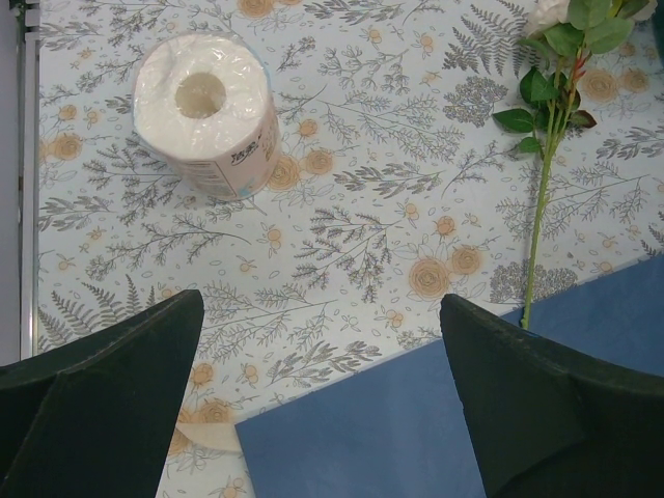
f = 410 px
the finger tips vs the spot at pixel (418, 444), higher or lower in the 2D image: higher
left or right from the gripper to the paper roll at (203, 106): left
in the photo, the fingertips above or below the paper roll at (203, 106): below
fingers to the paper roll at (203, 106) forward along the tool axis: 209 millimetres
